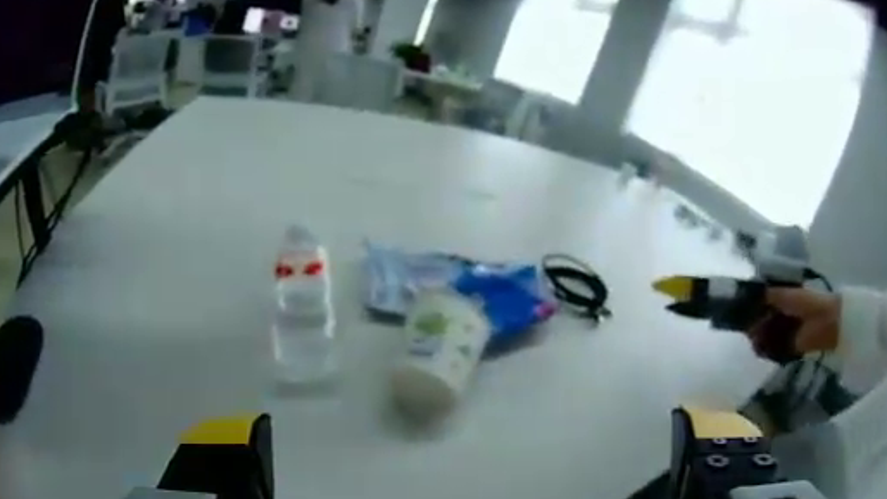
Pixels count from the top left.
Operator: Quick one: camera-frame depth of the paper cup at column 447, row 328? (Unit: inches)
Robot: The range from the camera to the paper cup at column 447, row 328 is 10.6 in.
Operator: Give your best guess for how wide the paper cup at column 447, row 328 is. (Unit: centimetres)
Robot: Measured across, the paper cup at column 447, row 328 comes to 5.6 cm.
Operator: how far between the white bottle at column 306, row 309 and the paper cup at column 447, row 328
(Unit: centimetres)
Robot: The direct distance between the white bottle at column 306, row 309 and the paper cup at column 447, row 328 works out to 11.0 cm.
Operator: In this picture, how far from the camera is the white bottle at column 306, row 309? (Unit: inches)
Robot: The z-distance from the camera to the white bottle at column 306, row 309 is 10.3 in.
